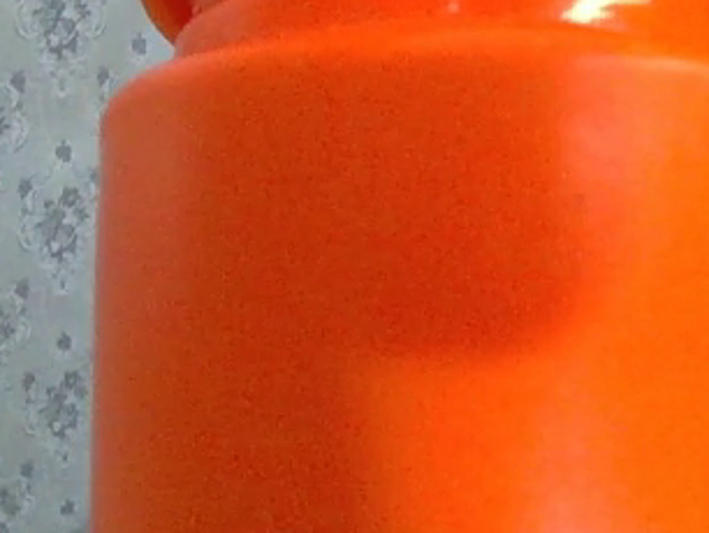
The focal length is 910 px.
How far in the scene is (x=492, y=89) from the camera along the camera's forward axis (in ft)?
0.15

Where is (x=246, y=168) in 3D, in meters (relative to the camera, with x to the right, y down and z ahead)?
(-0.006, -0.005, 0.049)

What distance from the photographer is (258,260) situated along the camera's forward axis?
1.93 inches

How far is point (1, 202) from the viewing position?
1.850ft

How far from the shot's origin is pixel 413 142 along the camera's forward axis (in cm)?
4.6

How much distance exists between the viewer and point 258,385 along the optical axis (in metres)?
0.05

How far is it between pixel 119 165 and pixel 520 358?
0.090 ft

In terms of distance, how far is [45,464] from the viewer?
2.121ft

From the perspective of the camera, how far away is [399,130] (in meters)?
0.05

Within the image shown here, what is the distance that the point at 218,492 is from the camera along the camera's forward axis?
0.05m

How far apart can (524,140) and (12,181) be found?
1.847 ft

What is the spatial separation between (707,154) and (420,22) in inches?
0.67

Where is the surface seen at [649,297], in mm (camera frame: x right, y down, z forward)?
(16, 2, 46)

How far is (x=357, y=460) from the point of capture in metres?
0.05

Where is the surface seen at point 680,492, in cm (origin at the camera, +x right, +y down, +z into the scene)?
(1.7, 1.2, 4.7)

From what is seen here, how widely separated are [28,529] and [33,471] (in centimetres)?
4.3
